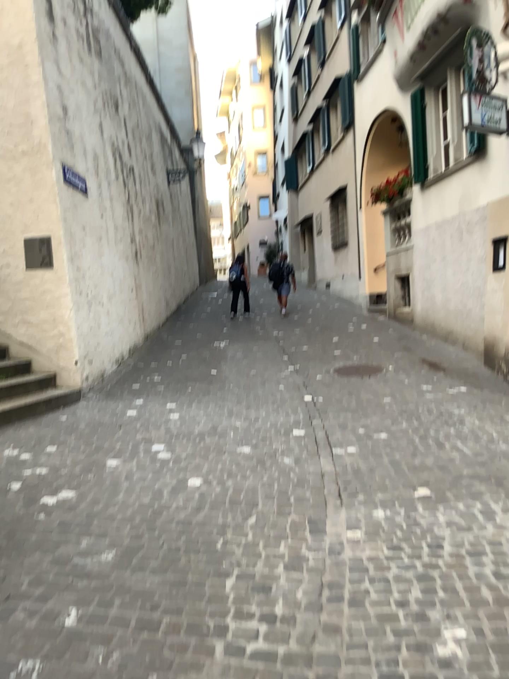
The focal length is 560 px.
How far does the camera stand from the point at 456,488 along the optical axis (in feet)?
11.0

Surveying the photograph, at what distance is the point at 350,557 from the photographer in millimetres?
2621

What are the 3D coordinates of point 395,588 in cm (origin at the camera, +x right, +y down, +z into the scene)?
(59, 106, 234)

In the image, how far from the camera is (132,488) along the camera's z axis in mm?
3494

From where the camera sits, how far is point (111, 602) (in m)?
2.30

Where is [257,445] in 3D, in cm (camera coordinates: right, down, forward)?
(3, 88, 438)

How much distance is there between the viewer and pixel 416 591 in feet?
7.57

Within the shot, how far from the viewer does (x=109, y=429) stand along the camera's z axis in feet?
15.6

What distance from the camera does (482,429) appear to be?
4.41 m

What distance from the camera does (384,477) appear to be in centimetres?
362

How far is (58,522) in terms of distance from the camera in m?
3.03

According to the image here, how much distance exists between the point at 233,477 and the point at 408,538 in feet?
4.24

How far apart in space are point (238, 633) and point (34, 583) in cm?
96

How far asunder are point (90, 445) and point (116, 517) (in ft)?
4.37

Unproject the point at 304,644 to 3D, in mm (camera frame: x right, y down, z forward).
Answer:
(185, 1120, 2021)

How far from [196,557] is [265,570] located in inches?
13.6
